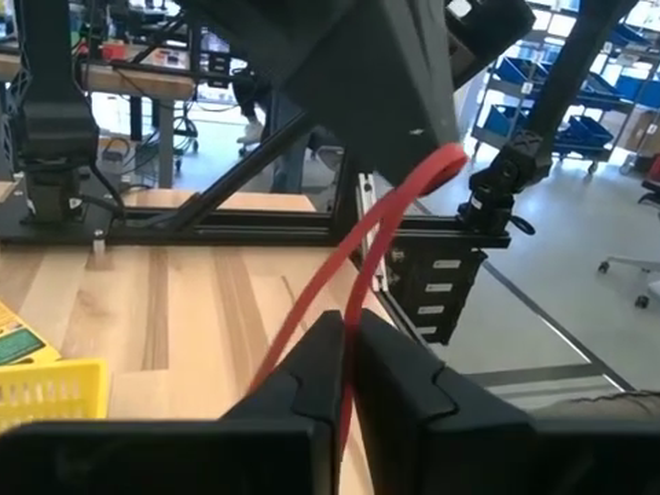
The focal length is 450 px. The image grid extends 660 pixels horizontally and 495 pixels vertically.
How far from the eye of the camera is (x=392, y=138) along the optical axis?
0.087 meters

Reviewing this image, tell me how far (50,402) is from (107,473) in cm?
30.3

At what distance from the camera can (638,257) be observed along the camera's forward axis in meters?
3.188

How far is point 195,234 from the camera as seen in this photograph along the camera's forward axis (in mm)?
551

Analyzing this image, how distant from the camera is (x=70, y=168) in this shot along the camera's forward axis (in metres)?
0.477

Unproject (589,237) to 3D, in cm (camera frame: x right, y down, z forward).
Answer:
(193.3, -7.7, 340.1)

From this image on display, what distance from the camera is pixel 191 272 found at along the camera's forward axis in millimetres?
501

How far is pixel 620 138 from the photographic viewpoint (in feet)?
16.480

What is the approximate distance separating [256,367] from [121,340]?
12.3 cm

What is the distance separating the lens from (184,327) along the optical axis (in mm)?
416

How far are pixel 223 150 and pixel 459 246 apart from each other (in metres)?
3.070

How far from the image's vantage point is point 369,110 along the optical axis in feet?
0.290

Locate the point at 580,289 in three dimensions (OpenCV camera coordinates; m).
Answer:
(1.432, 0.240, 2.598)

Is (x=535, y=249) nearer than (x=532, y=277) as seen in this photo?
No

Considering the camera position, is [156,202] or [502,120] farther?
[502,120]

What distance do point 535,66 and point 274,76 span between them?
4.660m

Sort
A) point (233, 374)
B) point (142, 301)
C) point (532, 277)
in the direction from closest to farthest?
1. point (233, 374)
2. point (142, 301)
3. point (532, 277)
